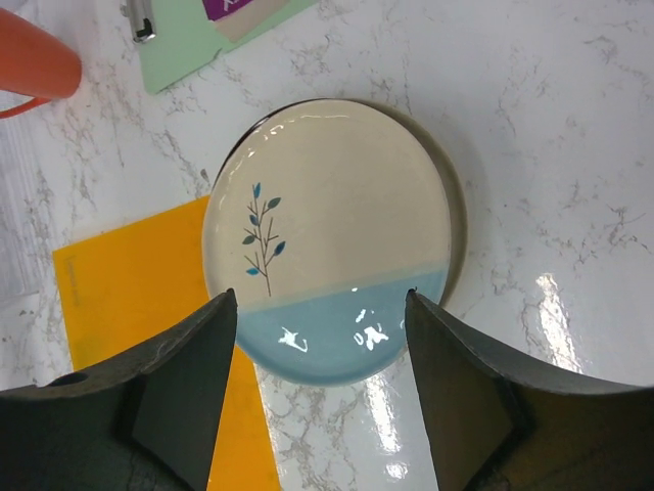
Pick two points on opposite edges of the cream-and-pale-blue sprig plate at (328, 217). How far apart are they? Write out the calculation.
Actual span ~ 20.4 cm
Opposite edges: (245, 350), (405, 129)
Span in pixels = sqrt((405 - 245)**2 + (350 - 129)**2) = 273 px
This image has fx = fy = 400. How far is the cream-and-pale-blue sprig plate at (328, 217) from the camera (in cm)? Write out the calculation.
Distance = focal length * actual span / span in pixels = 400 * 20.4 / 273 = 29.9 cm
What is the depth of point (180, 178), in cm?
40.7
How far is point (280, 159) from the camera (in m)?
0.312
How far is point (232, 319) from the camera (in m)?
0.142
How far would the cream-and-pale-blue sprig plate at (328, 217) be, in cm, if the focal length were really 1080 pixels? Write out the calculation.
Distance = focal length * actual span / span in pixels = 1080 * 20.4 / 273 = 80.7 cm
